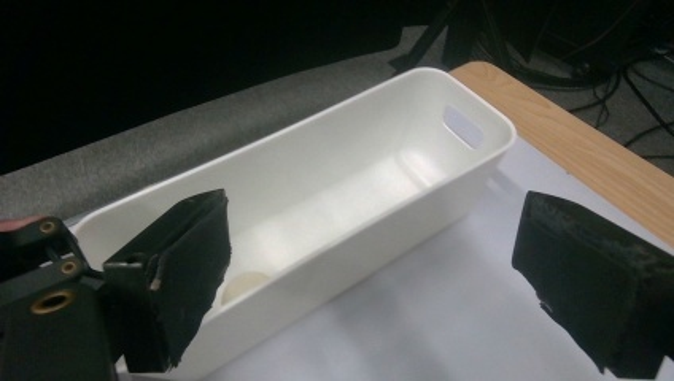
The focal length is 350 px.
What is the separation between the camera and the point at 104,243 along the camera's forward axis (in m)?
0.213

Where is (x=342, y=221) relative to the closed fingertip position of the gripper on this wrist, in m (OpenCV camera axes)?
(-0.003, 0.021, 0.189)

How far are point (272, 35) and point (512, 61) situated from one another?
898mm

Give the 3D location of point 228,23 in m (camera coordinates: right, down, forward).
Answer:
(-0.337, -0.521, 1.072)

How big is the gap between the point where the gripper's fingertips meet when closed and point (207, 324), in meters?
0.108

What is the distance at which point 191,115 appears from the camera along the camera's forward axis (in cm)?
137.9

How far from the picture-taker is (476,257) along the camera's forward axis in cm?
27.7

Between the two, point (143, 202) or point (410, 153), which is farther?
point (410, 153)

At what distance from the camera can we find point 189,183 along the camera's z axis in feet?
0.734

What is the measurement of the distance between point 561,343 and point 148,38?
1.179m

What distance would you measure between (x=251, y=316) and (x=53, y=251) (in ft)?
0.325

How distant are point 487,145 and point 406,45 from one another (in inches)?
57.74

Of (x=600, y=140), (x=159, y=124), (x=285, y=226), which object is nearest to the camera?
(x=285, y=226)

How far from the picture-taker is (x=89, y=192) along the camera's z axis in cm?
119.4

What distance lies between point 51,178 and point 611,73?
217.2cm

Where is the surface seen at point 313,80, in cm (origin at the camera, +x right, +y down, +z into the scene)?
(-9.5, -46.5, 146.0)

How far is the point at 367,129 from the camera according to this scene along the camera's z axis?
0.942ft

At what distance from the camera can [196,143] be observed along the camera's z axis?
1.296 m

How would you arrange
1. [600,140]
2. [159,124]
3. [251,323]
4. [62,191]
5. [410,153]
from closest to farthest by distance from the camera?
[251,323], [410,153], [600,140], [62,191], [159,124]

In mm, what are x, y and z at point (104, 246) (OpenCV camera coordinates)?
(-145, 35, 214)

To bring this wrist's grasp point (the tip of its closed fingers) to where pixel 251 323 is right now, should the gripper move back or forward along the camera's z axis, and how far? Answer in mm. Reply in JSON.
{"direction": "forward", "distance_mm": 90}

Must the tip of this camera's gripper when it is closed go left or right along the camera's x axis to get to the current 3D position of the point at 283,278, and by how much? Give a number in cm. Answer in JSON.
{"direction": "left", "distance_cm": 3.6}

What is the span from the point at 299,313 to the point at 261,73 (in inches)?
45.81

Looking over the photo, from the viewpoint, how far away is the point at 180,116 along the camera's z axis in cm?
137.5

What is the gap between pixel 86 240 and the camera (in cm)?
20.4

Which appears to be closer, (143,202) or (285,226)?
(143,202)
